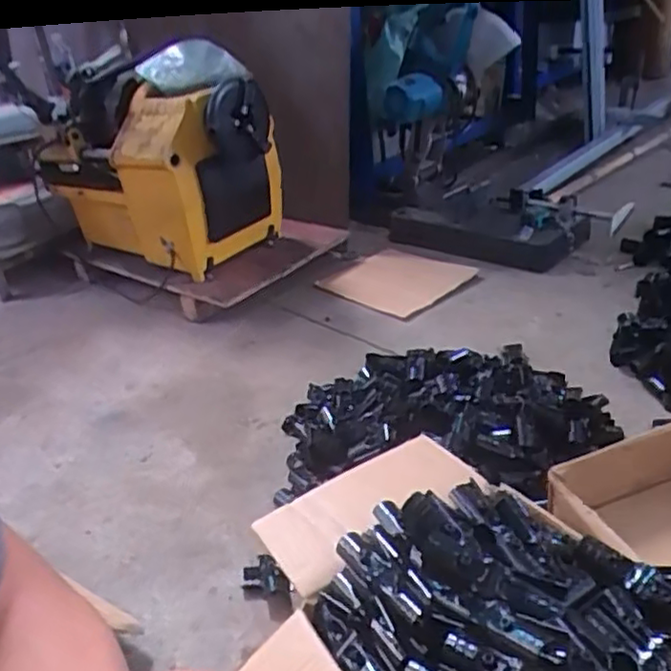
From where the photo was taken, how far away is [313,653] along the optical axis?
2.207 feet

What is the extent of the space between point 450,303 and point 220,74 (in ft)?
2.196

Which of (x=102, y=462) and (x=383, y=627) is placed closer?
(x=383, y=627)

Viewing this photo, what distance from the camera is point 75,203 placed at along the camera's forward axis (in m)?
1.671

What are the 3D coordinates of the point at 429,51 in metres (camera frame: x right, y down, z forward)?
(0.212, -0.639, 1.557)

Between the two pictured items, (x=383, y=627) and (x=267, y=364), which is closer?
(x=383, y=627)

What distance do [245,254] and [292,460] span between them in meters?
0.646

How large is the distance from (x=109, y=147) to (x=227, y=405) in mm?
659

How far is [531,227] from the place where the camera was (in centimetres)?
161.8

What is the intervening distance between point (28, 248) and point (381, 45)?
1.045m

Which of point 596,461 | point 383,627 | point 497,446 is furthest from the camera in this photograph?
point 497,446

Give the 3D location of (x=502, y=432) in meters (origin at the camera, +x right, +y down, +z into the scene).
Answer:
(0.241, 0.140, 1.000)

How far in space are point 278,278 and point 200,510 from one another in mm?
664

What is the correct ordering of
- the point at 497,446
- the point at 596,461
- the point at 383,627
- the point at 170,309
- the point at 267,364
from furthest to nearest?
the point at 170,309 > the point at 267,364 > the point at 497,446 > the point at 596,461 > the point at 383,627

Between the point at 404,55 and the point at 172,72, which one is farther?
the point at 404,55

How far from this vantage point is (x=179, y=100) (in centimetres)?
139.6

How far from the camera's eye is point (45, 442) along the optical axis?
122.6cm

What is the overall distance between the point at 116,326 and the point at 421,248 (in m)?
0.744

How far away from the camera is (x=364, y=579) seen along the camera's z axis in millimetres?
685

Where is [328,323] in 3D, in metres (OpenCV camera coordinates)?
(-0.015, -0.025, 1.464)

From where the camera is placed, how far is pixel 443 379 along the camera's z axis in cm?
112.4

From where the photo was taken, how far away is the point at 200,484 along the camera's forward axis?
1103mm

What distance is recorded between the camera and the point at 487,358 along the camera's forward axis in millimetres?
1203
